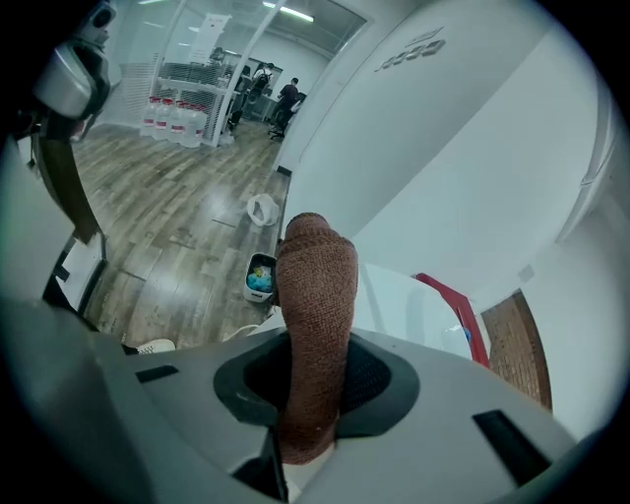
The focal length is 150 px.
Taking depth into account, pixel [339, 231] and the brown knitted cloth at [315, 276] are 35 centimetres apart.
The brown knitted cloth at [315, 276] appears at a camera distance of 8 centimetres.
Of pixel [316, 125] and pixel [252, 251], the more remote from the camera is pixel [316, 125].
